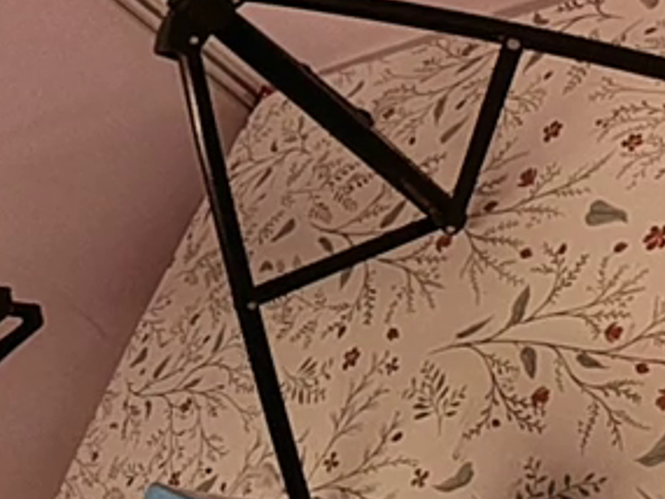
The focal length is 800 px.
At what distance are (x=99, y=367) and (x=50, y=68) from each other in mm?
358

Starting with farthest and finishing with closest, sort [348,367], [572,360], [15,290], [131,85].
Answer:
[131,85] → [15,290] → [348,367] → [572,360]

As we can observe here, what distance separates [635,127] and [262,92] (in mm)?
626

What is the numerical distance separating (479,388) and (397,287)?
0.13 meters

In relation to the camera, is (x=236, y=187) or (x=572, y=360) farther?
(x=236, y=187)

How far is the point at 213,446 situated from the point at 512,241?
297 mm

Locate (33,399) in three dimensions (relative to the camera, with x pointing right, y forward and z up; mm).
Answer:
(-350, 875, -172)

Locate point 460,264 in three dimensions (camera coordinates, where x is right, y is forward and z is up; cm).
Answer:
(8.6, 52.9, -1.0)

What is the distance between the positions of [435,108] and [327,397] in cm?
26.5

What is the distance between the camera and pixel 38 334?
882 millimetres

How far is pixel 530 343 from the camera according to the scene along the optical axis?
1.454 ft

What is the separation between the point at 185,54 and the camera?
412mm

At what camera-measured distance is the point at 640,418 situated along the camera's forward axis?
14.30 inches

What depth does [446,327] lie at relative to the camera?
504mm

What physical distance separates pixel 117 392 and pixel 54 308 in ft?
0.47

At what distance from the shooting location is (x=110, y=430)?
0.79 metres

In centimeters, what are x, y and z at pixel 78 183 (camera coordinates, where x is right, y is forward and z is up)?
(-30.3, 91.5, 7.9)

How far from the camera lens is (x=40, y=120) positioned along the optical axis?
887 mm

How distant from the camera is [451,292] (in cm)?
51.9

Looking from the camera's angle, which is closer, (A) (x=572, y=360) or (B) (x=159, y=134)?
(A) (x=572, y=360)

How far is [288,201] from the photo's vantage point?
764mm

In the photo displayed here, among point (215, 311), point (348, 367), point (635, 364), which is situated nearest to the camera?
point (635, 364)

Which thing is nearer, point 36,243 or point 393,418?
point 393,418
